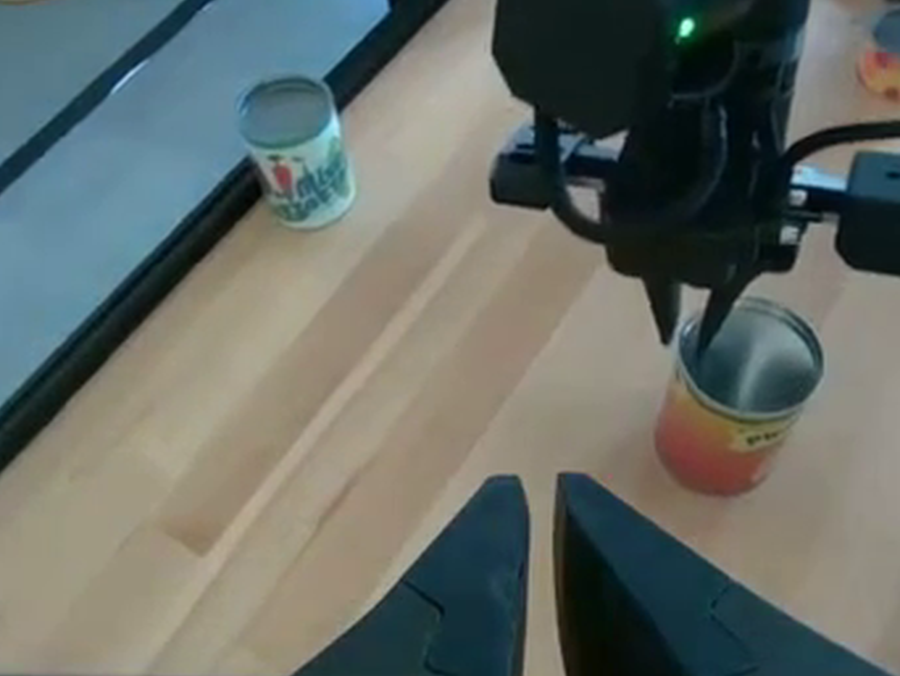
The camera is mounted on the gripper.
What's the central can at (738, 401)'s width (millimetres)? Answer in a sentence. To grasp the central can at (738, 401), the gripper must open about 61 mm.
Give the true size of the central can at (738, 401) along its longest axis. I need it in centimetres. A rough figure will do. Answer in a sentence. The actual length of the central can at (738, 401) is close to 11 cm.
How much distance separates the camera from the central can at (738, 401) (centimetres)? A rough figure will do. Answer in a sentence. The central can at (738, 401) lies at roughly 40 cm from the camera.
